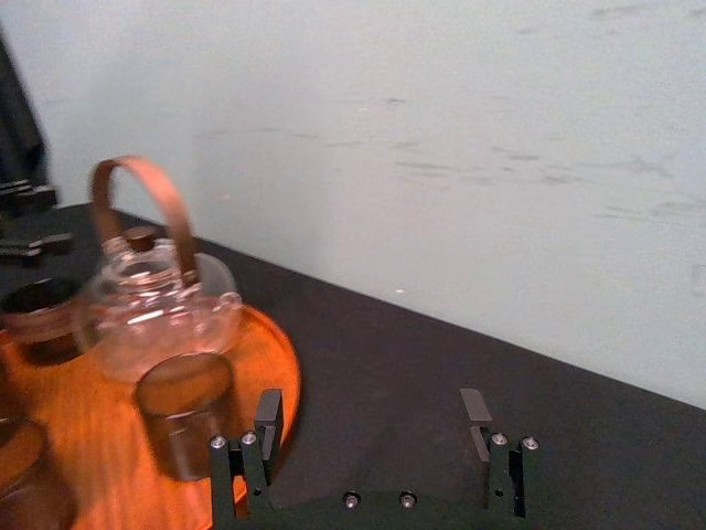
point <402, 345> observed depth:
0.44 metres
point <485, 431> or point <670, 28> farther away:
point <670, 28>
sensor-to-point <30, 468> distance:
0.23 metres
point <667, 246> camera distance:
0.33 metres
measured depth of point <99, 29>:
0.65 metres
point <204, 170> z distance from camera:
0.64 metres
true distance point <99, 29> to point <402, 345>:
0.65 metres
